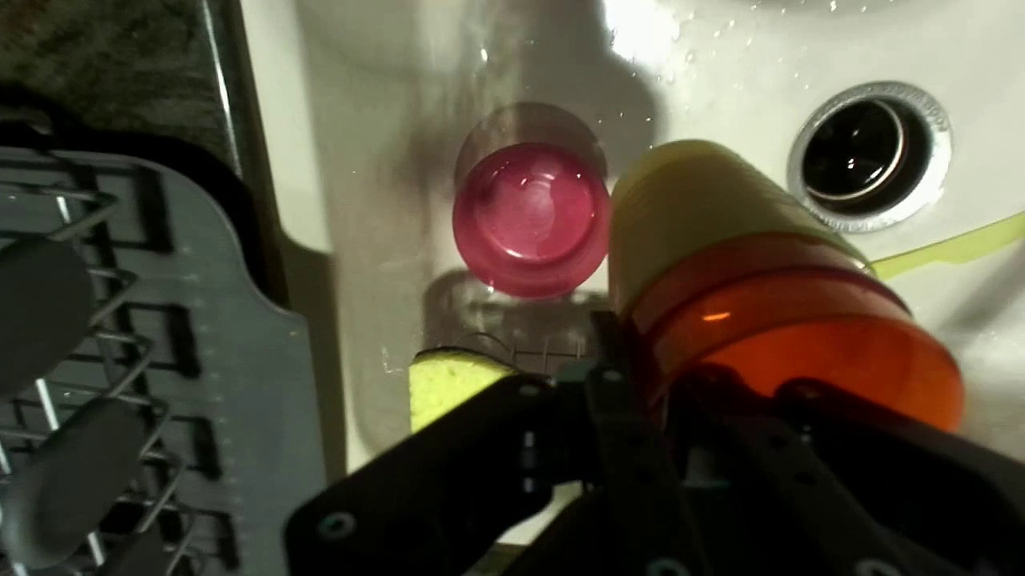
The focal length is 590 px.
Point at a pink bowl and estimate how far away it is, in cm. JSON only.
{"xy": [532, 198], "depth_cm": 46.8}
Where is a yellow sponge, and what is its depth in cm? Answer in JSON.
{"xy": [453, 373], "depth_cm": 35.2}
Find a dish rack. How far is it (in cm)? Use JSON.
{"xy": [186, 370], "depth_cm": 27.7}
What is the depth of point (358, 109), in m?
0.41
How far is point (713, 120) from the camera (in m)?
0.44
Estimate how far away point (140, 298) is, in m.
0.26
